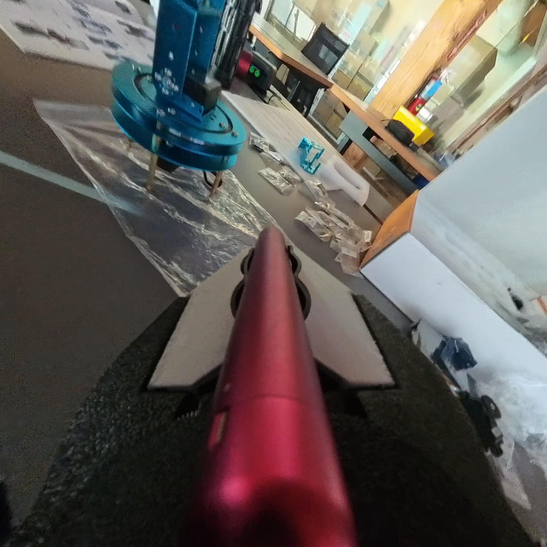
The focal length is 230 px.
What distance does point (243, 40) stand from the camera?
478mm

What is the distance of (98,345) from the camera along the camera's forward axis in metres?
0.143

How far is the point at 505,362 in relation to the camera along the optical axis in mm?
301

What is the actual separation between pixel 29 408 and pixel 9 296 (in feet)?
0.219

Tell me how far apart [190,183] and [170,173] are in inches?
0.91

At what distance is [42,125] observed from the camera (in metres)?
0.220

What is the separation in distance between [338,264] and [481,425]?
0.732ft

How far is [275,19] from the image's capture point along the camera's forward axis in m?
4.085

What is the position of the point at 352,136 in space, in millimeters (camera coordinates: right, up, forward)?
(428, 745, 1266)

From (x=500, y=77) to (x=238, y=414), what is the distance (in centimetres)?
611.2

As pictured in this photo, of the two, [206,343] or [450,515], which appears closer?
[450,515]

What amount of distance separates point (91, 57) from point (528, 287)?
864 millimetres

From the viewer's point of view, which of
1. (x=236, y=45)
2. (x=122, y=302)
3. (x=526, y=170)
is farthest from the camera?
(x=236, y=45)

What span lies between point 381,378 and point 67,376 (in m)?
0.160

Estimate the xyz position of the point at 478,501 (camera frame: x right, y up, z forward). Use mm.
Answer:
(38, -42, 44)

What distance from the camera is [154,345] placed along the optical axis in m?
0.074

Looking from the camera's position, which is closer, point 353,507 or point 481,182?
point 353,507

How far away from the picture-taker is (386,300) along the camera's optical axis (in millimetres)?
343

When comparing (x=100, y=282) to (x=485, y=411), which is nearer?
(x=100, y=282)

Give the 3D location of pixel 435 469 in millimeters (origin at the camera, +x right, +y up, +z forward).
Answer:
(31, -37, 45)

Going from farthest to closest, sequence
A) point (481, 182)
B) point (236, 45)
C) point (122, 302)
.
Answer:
point (236, 45)
point (481, 182)
point (122, 302)

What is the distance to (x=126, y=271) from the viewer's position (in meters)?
0.179

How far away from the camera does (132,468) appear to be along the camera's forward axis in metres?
0.045
